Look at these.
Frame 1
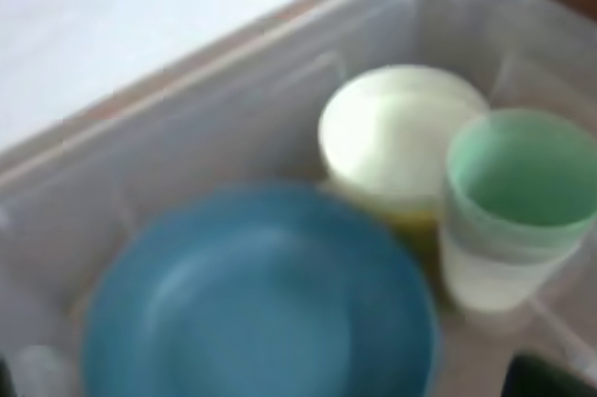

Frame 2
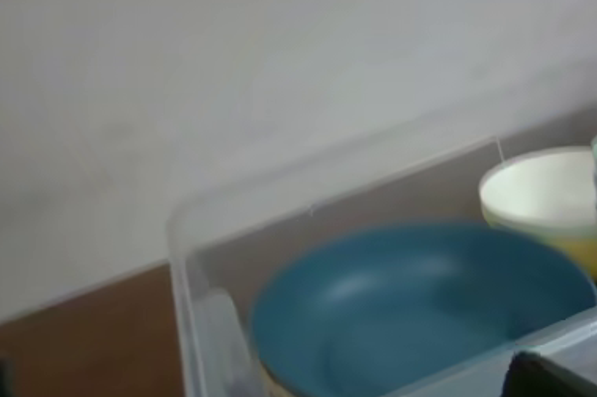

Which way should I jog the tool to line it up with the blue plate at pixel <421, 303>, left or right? right
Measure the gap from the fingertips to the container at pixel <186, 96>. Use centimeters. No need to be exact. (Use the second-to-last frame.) around 26 cm
